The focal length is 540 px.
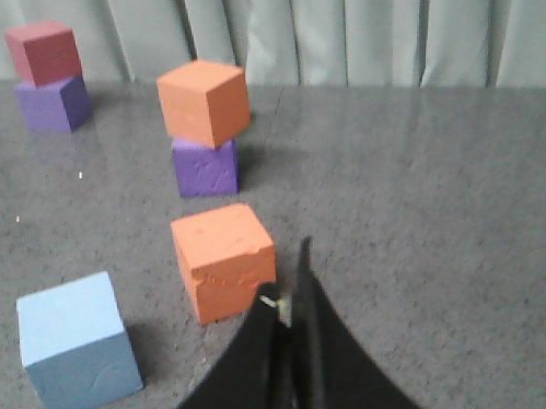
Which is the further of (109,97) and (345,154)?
(109,97)

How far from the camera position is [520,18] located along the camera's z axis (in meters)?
0.678

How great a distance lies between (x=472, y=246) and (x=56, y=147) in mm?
479

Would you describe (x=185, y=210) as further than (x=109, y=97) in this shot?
No

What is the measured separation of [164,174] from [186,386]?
273 mm

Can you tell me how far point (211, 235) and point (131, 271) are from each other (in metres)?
0.103

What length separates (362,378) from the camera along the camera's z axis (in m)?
0.078

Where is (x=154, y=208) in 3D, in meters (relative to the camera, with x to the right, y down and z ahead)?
(-0.117, 0.004, 0.537)

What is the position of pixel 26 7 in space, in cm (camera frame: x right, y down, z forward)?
(-35.5, -28.5, 77.4)

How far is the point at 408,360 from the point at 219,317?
140 millimetres

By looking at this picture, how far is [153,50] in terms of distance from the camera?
774 mm

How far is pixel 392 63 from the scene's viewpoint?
2.469 ft

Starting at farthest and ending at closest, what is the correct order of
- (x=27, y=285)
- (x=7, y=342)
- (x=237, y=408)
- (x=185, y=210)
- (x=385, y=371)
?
(x=185, y=210) → (x=27, y=285) → (x=7, y=342) → (x=385, y=371) → (x=237, y=408)

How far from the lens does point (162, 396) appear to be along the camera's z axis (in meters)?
0.369

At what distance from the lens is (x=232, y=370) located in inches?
3.20

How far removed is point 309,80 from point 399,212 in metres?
0.330

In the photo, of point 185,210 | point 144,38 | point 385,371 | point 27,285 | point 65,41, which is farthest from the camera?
point 144,38

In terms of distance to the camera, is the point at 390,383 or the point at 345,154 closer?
the point at 390,383

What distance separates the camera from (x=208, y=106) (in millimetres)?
482

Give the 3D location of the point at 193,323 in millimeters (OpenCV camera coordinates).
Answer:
(-61, 90, 416)

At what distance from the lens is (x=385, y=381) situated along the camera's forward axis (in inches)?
3.04

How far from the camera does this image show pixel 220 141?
512 mm

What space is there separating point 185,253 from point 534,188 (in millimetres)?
358
